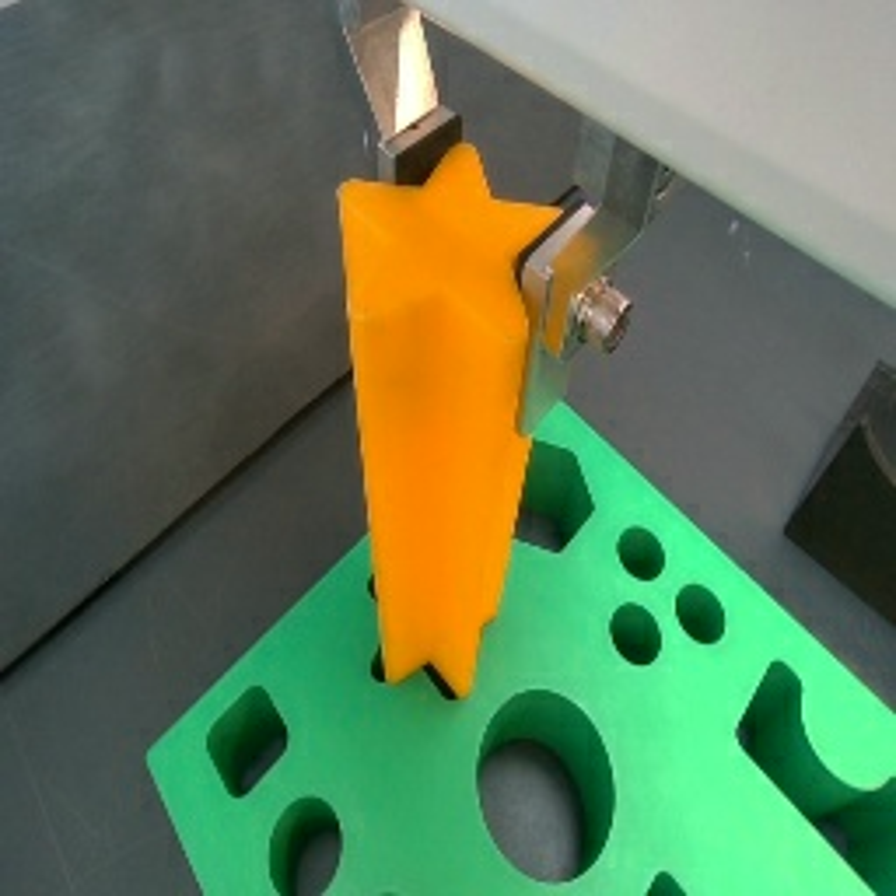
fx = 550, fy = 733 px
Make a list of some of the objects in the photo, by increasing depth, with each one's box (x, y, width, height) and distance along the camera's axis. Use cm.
- green board with holes: [150, 406, 746, 490], 22.0 cm
- black plastic block: [784, 364, 112, 259], 29.4 cm

